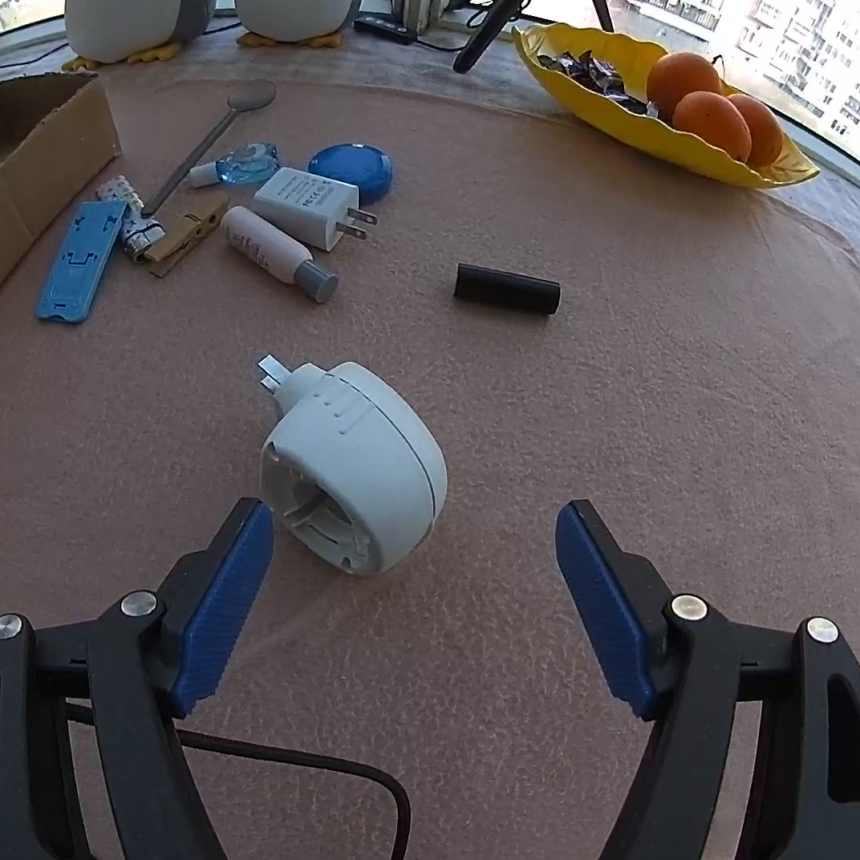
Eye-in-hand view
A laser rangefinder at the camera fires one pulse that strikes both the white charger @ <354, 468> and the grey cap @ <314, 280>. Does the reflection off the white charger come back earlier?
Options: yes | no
yes
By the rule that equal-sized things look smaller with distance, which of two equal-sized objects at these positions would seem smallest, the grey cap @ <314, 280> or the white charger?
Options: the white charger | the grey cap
the grey cap
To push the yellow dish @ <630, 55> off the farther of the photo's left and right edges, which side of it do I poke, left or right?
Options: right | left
right
